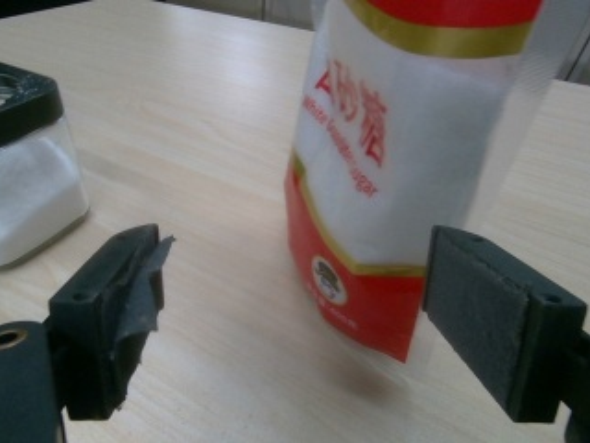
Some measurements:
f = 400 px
Can you tell how far the spot at pixel x=367, y=226 is from the camera?
(A) 0.137 meters
(B) 0.093 meters
(C) 0.201 meters
(A) 0.137 meters
Is the spot at pixel x=222, y=34 further back in the scene than the spot at pixel x=517, y=117?
(A) No
(B) Yes
(B) Yes
If you measured straight from the spot at pixel x=367, y=226 to the spot at pixel x=378, y=28 with a ruler, what would you get?
(A) 0.095 meters
(B) 0.060 meters
(C) 0.038 meters
(B) 0.060 meters
What's the depth of the spot at pixel x=264, y=416 in this frame?
(A) 0.027 meters
(B) 0.049 meters
(C) 0.158 meters
(D) 0.088 meters
(C) 0.158 meters
